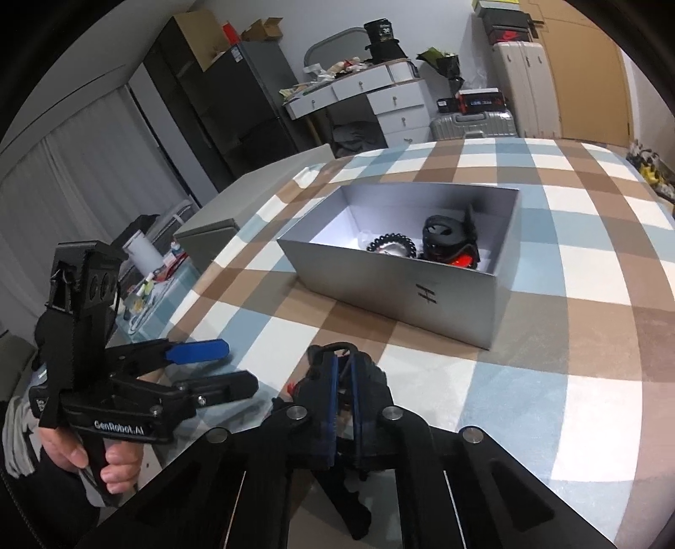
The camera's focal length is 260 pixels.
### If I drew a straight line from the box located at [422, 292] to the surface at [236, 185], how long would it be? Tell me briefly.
Around 30.8 inches.

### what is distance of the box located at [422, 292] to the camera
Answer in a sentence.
The camera is 5.9 inches from the box located at [422, 292].

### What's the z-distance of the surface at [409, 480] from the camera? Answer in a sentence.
I'd estimate 2.0 inches.

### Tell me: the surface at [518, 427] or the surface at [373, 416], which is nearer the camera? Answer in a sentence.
The surface at [373, 416] is closest.

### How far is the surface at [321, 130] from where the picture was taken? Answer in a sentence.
The camera is 73.6 inches from the surface at [321, 130].

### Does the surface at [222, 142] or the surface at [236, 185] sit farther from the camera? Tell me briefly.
The surface at [222, 142], I'd say.

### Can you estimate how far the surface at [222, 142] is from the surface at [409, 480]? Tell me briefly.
Around 108.7 inches.

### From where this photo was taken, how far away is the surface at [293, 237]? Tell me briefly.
Estimated at 9.2 inches.

